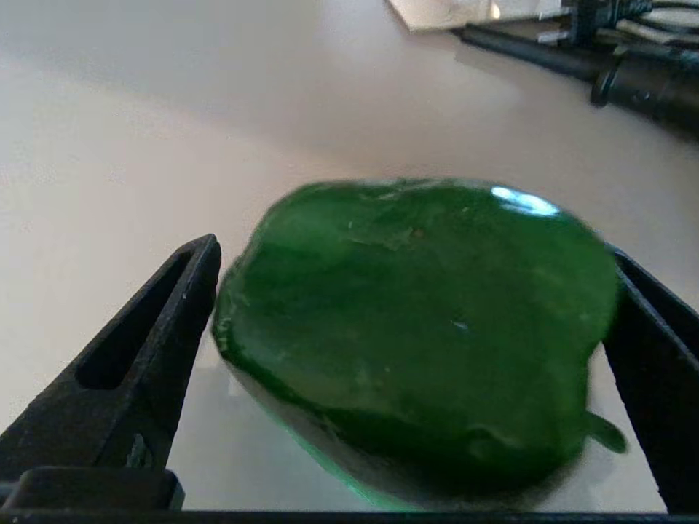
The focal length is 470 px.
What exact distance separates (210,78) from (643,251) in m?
0.20

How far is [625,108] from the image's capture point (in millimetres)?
238

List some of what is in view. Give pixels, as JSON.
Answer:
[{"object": "pepper", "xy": [413, 327]}, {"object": "counter", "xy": [39, 183]}]

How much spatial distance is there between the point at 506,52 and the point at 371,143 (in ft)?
0.37

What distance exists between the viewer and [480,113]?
0.746 feet

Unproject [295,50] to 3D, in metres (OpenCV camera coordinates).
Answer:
(-0.028, -0.110, 0.244)

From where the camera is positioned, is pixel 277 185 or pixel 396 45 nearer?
pixel 277 185

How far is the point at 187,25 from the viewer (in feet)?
0.81

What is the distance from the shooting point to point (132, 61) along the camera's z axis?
222 millimetres

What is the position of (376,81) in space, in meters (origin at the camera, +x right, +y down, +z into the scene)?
(0.014, -0.091, 0.236)

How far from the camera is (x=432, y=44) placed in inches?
10.23

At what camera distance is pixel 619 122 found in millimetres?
233

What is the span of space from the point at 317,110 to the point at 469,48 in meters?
0.11

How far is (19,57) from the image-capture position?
0.714 ft

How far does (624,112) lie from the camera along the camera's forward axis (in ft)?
0.79

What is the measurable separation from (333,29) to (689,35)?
0.20 m
